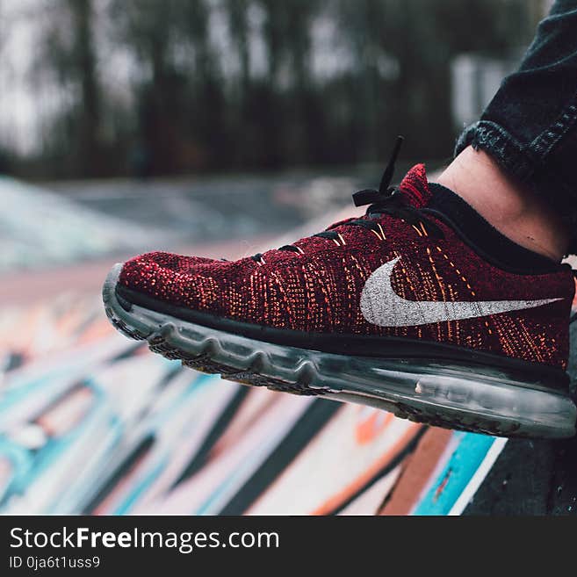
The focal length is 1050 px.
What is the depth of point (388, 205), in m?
0.66
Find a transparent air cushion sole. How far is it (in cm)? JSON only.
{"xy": [367, 378], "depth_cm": 61.3}
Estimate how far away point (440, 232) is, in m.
0.63
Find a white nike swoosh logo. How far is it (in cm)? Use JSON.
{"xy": [426, 311], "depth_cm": 62.8}
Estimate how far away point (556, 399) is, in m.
0.63
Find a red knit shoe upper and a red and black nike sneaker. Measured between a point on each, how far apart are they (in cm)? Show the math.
Red knit shoe upper: pixel (383, 308), depth ≈ 62.1 cm
Red and black nike sneaker: pixel (377, 314), depth ≈ 62.1 cm
Difference in the image plane ≈ 0.5 cm
Depth difference = 62.1 - 62.1 = 0.0 cm
Distance = √(difference in the image plane² + depth difference²) = √(0.5² + 0.0²) = 0.5 cm
